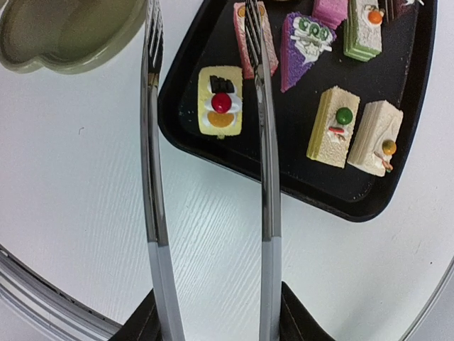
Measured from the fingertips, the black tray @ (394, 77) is 26.9 cm away.
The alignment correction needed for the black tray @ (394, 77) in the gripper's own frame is 19.1 cm right and 8.7 cm up.
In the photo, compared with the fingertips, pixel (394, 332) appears lower.
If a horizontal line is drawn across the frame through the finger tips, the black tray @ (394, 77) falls above it.
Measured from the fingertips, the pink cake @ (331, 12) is 23.7 cm away.
